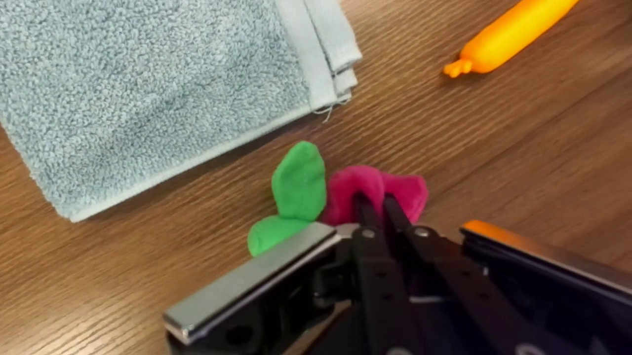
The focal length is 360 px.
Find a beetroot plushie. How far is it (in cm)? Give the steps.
Location: (340, 194)
Opposite edges: (327, 196), (427, 192)
Apparent size = sqrt((427 - 327)^2 + (196 - 192)^2) = 100 px
True size ≈ 4.8 cm
Distance = focal length * true size / apparent size = 360 * 4.8 / 100 = 17.3 cm
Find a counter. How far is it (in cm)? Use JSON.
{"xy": [503, 147], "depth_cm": 21.1}
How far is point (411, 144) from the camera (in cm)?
20.7
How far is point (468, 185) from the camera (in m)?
0.212
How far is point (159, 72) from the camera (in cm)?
17.4
